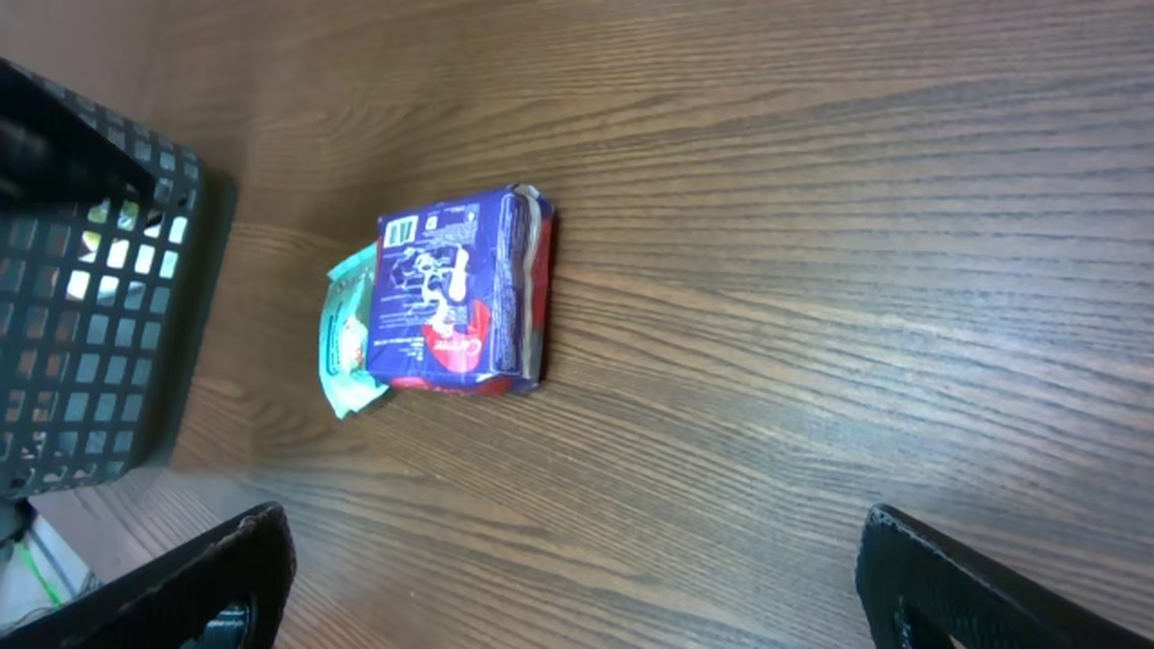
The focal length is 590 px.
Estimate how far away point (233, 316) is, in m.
0.599
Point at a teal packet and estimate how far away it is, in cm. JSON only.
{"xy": [350, 386], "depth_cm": 45.0}
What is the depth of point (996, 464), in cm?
25.1
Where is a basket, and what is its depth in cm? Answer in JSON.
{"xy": [110, 249], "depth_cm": 53.6}
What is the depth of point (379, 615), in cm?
42.2
